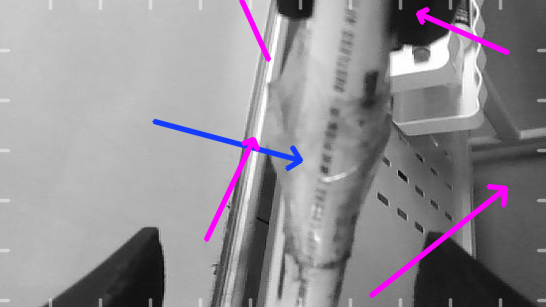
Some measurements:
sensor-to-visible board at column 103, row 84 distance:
21.9 cm.
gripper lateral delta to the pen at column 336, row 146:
Right 0.8 cm.
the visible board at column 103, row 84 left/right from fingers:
Left 8.2 cm.
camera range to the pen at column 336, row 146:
9.0 cm.
